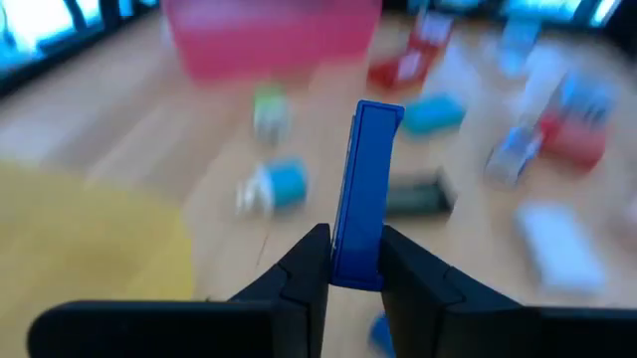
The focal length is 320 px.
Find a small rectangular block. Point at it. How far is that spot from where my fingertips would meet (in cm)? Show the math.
Where the fingertips would meet: at (351, 238), depth ≈ 11.0 cm
Small rectangular block: at (363, 194), depth ≈ 10.0 cm
Ahead = object depth - fingertip depth = 10.0 - 11.0 = -1.0 cm
Right of the fingertips ≈ 0.3 cm
Down from the fingertips ≈ -1.5 cm
Total distance = √(ahead² + right² + down²) = √((-1.0)² + 0.3² + (-1.5)²) = 1.8 cm
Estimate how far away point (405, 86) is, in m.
0.38
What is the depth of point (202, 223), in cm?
23.9
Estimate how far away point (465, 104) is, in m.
0.37
